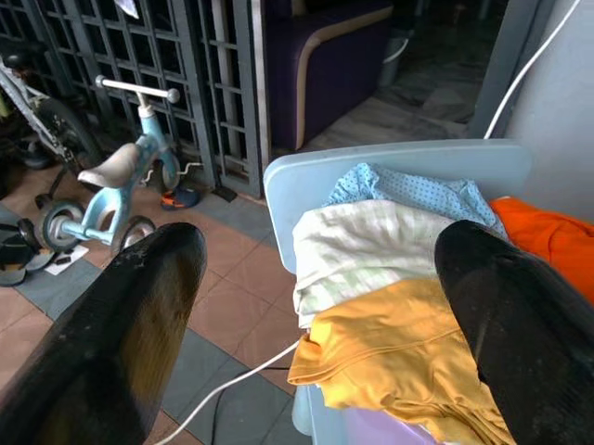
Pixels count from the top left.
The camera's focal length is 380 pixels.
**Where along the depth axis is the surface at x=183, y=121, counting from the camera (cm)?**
134.3 centimetres

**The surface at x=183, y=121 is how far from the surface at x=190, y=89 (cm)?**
18.4 centimetres

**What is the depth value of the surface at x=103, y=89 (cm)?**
144.1 centimetres

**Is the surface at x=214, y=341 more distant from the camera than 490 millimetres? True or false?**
true

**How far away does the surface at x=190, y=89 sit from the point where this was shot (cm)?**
118.7 centimetres

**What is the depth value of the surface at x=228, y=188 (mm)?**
1395 millimetres

